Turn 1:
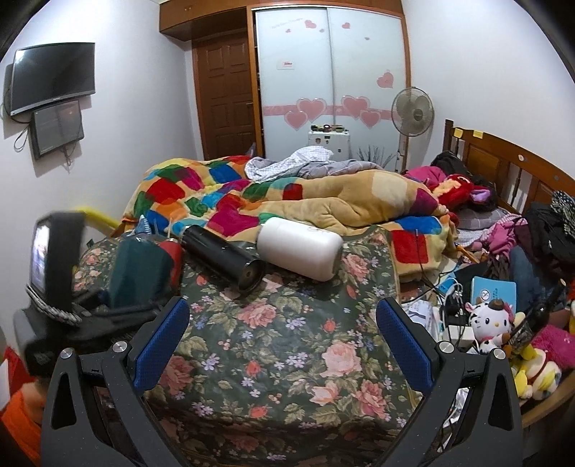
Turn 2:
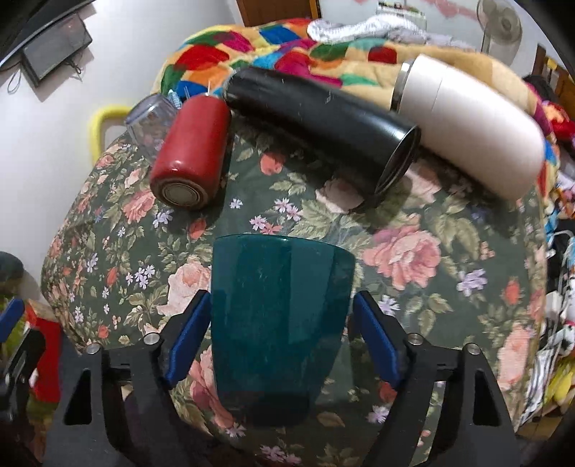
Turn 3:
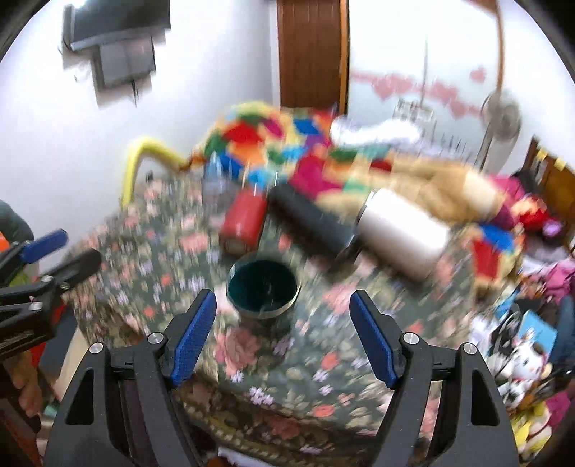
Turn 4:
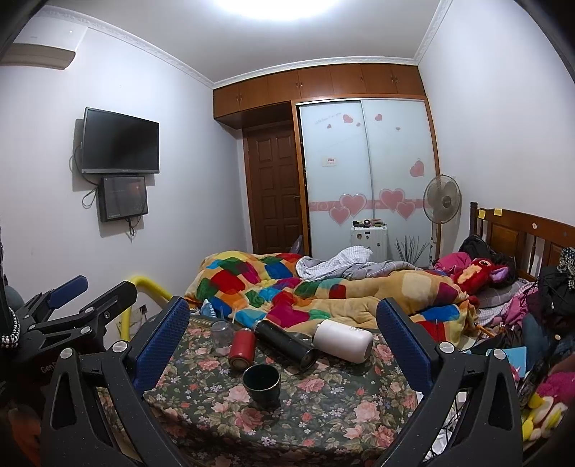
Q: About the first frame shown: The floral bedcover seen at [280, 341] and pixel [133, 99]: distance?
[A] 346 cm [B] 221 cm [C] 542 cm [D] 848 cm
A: B
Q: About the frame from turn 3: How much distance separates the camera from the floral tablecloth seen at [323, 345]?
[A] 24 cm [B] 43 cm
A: A
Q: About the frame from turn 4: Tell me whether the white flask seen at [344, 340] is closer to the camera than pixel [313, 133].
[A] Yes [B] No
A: A
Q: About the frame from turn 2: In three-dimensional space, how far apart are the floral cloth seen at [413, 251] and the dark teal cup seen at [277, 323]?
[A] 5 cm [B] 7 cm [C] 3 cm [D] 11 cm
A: D
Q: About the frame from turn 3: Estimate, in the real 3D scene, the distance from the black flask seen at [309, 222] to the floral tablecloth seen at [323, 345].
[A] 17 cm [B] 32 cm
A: A
